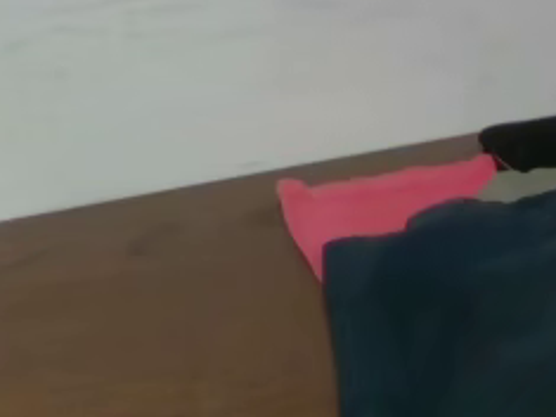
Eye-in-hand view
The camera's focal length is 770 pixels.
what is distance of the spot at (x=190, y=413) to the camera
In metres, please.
0.376
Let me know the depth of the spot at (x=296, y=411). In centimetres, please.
37.2
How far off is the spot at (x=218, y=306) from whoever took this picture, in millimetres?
458
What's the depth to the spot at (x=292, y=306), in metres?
0.452
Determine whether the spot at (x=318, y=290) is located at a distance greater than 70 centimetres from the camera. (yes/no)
no
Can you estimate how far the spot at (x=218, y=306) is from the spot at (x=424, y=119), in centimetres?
25.8
